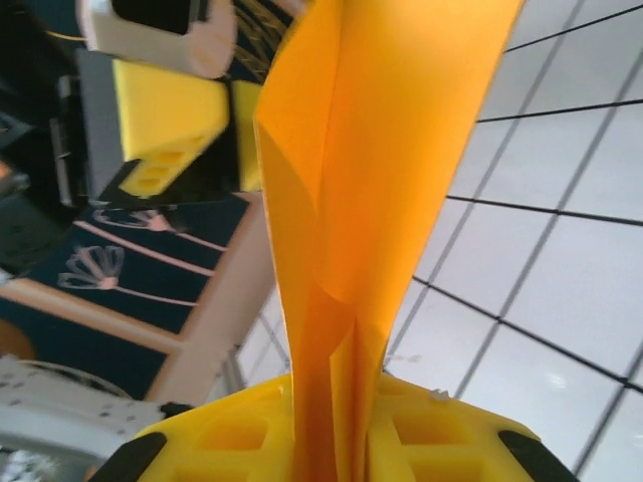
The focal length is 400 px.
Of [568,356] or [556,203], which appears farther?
[556,203]

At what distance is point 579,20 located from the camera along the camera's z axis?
1.309ft

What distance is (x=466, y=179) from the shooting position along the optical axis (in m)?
0.44

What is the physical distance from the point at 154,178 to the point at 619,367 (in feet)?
0.92

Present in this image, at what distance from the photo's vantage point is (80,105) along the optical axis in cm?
18.1

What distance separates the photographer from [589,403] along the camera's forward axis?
9.54 inches

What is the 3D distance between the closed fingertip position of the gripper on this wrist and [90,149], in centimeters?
13.7

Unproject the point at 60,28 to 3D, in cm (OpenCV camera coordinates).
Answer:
(-40.8, -34.0, 61.6)

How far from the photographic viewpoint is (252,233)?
79.4cm

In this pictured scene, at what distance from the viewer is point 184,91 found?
0.14 metres

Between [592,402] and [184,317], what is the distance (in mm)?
707

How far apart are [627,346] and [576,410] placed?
50 mm

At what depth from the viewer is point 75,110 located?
180mm

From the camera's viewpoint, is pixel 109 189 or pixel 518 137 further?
pixel 518 137

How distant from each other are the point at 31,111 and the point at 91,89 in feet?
0.37

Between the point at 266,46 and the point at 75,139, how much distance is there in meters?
0.65

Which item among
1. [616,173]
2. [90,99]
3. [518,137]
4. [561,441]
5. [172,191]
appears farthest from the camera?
[518,137]

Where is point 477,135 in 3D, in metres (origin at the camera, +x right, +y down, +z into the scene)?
(0.181, -0.128, 0.457)

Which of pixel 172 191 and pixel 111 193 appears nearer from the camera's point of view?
pixel 111 193

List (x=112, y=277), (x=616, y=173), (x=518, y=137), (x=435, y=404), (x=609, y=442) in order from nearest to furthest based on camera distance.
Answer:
(x=435, y=404)
(x=609, y=442)
(x=616, y=173)
(x=518, y=137)
(x=112, y=277)

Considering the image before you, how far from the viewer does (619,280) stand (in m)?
0.26

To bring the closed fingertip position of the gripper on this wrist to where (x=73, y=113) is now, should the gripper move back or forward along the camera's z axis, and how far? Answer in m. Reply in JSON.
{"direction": "forward", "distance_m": 0.086}

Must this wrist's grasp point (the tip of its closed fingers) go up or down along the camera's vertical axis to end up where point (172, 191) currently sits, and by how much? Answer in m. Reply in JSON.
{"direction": "up", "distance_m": 0.062}

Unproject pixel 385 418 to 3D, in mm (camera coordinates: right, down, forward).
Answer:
(11, 29, 67)

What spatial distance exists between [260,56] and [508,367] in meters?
0.68

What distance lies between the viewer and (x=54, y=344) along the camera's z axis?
28.44 inches

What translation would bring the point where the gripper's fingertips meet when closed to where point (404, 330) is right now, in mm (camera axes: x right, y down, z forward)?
(85, 55, 321)
